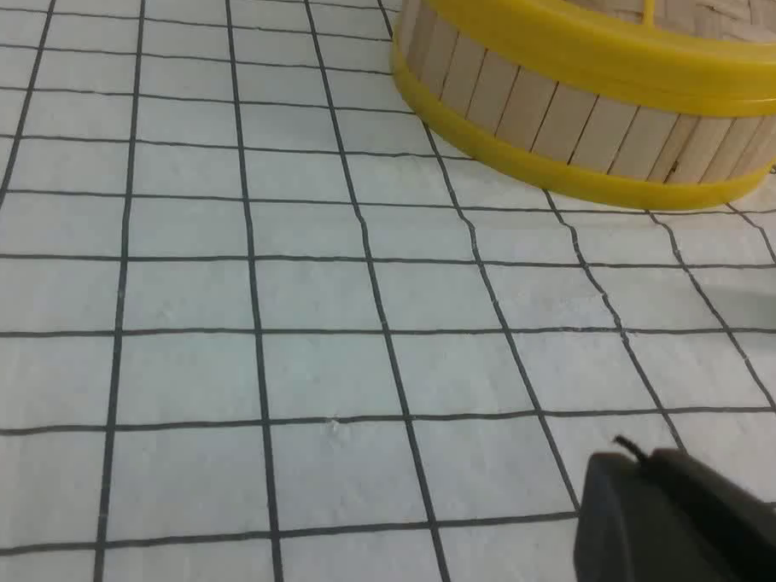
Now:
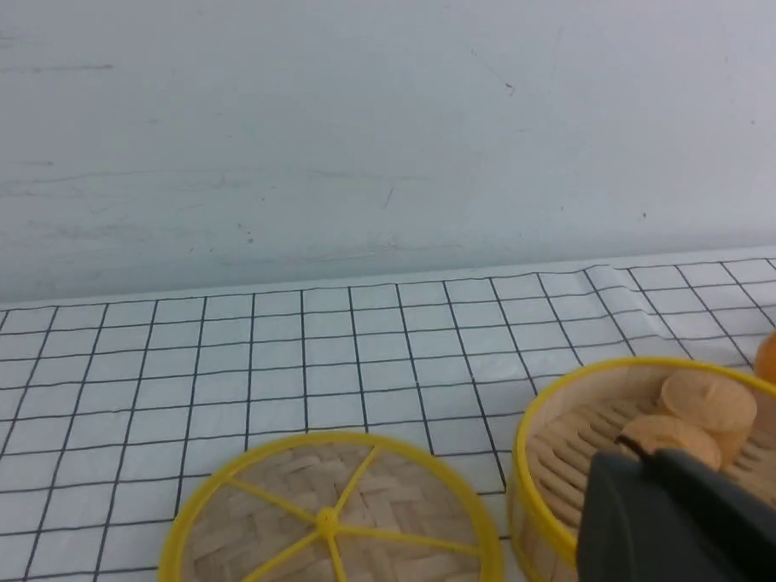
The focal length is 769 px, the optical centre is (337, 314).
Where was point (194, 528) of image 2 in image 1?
out of view
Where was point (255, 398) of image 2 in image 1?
out of view
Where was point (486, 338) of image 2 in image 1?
out of view
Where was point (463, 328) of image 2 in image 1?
out of view
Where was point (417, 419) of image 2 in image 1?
out of view
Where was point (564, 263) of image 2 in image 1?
out of view
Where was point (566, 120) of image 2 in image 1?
out of view
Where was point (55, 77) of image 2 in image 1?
out of view
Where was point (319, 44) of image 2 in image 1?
out of view
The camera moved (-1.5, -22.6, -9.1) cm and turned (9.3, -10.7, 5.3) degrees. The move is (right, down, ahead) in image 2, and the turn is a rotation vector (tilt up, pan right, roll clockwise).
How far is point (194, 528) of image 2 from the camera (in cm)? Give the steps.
Same point in image 1: out of view, so can't triangulate
Depth ≈ 51.9 cm
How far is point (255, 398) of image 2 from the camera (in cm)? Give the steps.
Same point in image 1: out of view, so can't triangulate
Depth ≈ 65.3 cm
